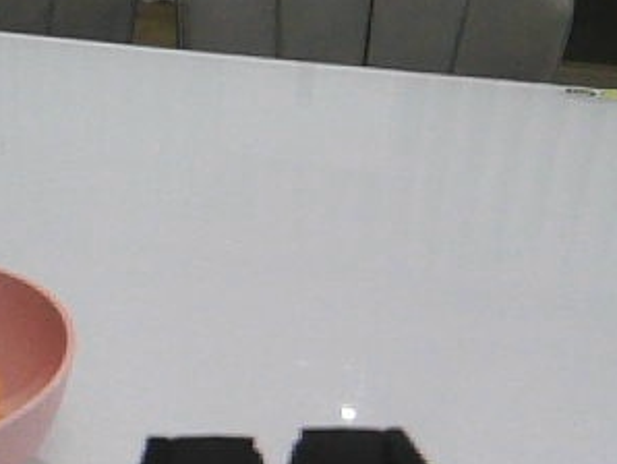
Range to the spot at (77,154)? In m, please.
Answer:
0.678 meters
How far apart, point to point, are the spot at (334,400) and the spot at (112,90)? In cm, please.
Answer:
43.2 centimeters
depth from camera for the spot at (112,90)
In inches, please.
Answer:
31.7 inches
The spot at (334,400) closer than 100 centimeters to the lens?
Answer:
yep
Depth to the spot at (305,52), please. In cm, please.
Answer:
132.4 centimeters
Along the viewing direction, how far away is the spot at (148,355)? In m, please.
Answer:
0.469 meters
